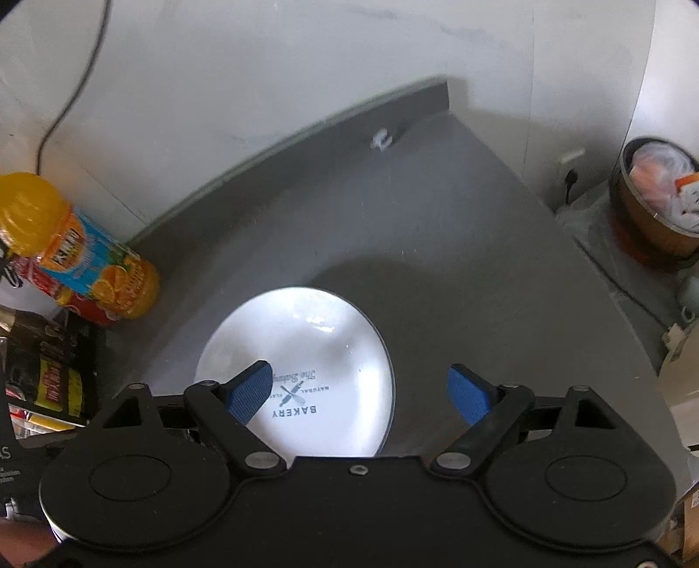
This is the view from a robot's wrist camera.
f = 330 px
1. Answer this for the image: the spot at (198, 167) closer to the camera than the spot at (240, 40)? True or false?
False
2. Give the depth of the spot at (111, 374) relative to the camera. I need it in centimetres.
33.1 cm
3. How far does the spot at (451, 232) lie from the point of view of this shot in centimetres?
28.3 cm
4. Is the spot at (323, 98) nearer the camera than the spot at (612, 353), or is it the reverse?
The spot at (612, 353)
